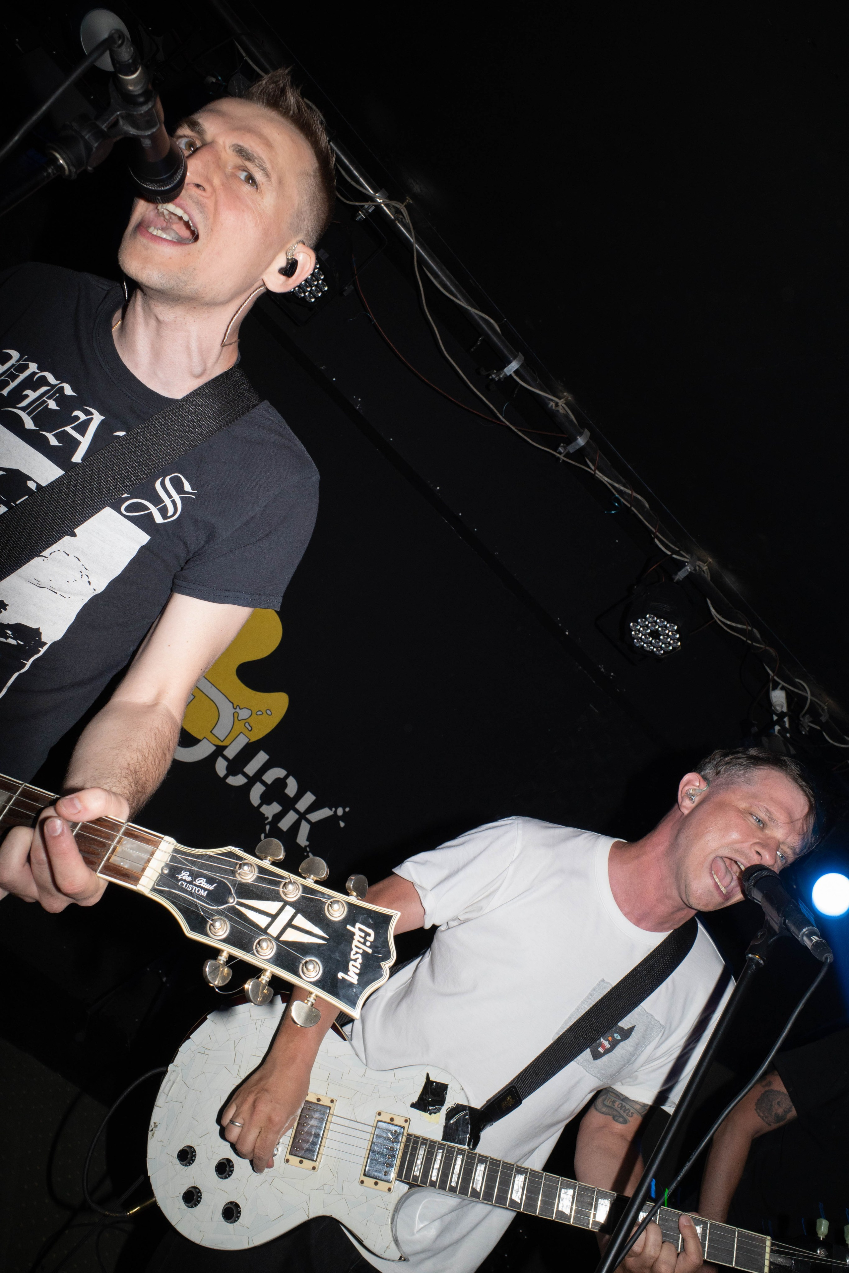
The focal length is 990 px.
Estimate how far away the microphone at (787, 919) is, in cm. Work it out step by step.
Edge pixels: (752, 865), (823, 963)
Real span parallel to the image plane ≈ 14.5 cm
Span in pixels = √((823 − 752)² + (963 − 865)²) = 121 px
Depth = focal length × real span / span in pixels = 990 × 14.5 / 121 = 118.6 cm
